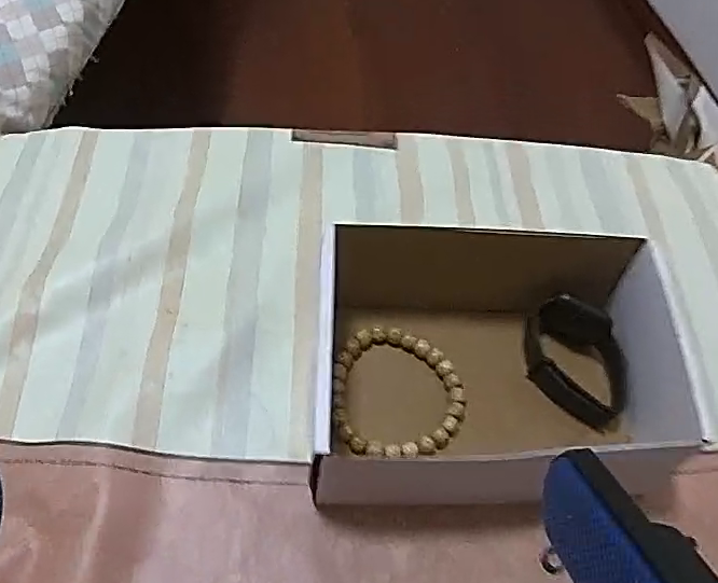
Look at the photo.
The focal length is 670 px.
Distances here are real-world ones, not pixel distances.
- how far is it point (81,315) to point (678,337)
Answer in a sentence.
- The distance is about 31.5cm.
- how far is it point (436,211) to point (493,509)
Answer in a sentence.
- The distance is about 19.2cm.
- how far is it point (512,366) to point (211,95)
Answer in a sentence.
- The distance is about 94.4cm.
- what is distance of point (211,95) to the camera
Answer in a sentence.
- It's 113.9cm away.
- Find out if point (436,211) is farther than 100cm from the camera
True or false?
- false
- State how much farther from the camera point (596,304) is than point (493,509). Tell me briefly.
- Around 5.9cm, I think.
